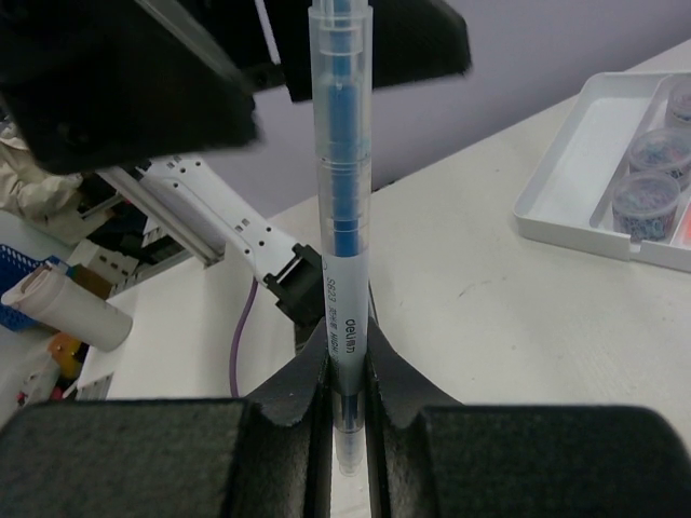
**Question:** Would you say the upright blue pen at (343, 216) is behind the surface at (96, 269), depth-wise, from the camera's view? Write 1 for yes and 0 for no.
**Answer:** 0

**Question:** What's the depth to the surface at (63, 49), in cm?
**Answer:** About 8.9 cm from the camera.

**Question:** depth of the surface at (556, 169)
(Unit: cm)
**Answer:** 57.2 cm or so.

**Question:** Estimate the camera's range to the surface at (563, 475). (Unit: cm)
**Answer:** It's about 3.0 cm away.

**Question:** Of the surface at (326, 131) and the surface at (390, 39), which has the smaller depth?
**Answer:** The surface at (326, 131) is nearer.

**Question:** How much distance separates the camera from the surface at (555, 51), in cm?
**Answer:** Depth: 63.4 cm.

